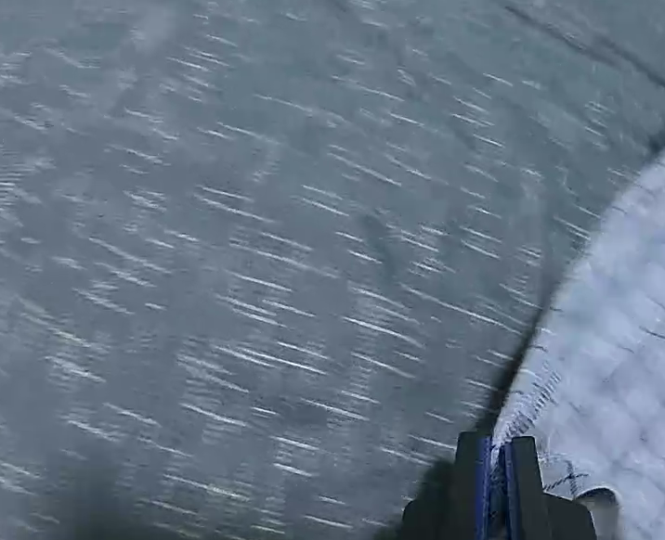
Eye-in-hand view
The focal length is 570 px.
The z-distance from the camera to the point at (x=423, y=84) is 19 centimetres.
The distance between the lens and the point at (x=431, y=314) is 15 centimetres.
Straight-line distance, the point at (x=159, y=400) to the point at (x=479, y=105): 15 centimetres.
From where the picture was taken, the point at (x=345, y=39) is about 19 centimetres away.
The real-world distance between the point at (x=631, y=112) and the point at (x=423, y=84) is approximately 12 centimetres.
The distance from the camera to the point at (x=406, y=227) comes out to 16 centimetres.
